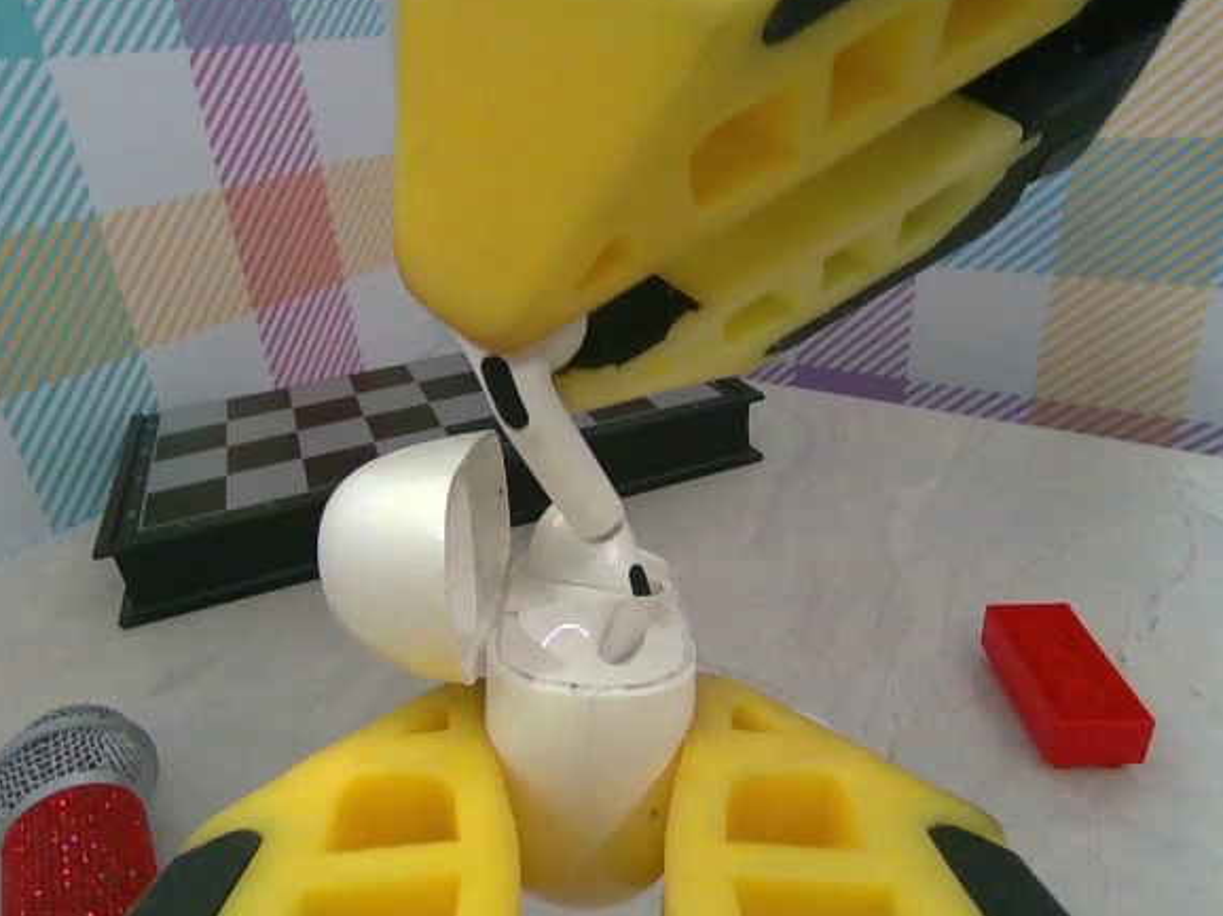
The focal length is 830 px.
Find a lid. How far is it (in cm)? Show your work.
Location: (415, 525)
Endpoints: (413, 447), (413, 671)
Size in the image = 671 − 447 = 224 px
Actual size ≈ 2.1 cm
Depth = focal length × actual size / size in the image = 830 × 2.1 / 224 = 7.8 cm
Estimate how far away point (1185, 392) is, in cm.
53.3
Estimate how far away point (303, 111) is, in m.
0.610
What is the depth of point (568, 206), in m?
0.064
